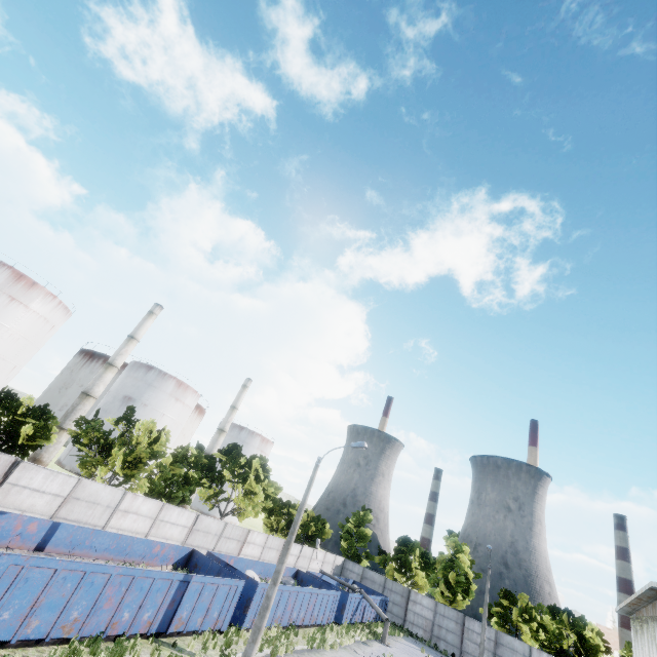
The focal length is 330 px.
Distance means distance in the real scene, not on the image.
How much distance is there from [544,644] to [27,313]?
6587 centimetres

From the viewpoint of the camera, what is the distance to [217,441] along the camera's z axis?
61656mm

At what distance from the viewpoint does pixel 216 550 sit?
24297mm

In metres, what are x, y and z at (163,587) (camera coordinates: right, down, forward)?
(-6.74, 10.61, 13.45)

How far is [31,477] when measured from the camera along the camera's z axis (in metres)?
15.1

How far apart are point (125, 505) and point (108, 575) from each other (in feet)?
27.0

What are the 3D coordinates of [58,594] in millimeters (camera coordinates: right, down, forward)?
(-8575, 8445, 10414)

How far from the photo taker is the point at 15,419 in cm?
1859

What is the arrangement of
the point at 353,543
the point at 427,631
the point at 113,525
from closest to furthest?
the point at 113,525 → the point at 427,631 → the point at 353,543

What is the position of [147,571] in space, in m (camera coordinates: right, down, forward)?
(-7.05, 9.45, 12.79)

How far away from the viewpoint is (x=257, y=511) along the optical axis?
31.9 metres

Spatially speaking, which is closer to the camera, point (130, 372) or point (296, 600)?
point (296, 600)

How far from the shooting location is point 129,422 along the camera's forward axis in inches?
897

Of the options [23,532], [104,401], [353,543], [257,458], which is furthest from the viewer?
[104,401]

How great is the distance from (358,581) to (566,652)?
70.5ft

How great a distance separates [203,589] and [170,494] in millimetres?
12335

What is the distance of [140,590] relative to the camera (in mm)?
12625

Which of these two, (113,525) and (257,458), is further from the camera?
(257,458)

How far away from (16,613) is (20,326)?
38.8 metres

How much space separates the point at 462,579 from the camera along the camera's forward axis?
3612 cm

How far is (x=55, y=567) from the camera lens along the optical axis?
10305mm

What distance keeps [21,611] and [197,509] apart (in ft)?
199

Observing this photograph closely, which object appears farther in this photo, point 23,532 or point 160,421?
point 160,421
